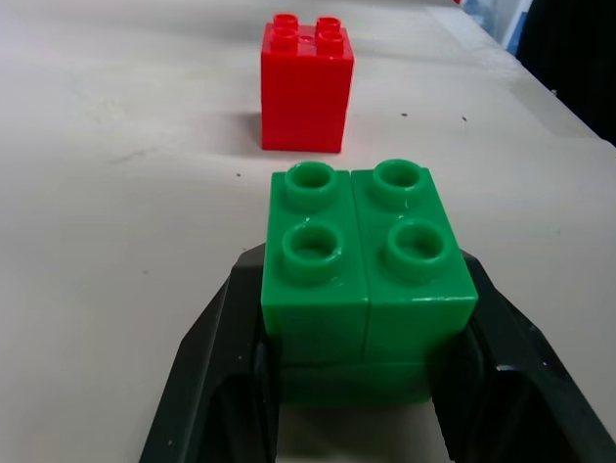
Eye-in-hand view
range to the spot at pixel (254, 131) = 16.0 cm
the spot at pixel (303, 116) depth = 14.4 cm
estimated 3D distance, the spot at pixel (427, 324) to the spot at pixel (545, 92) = 21.1 cm
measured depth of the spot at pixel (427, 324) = 6.5 cm
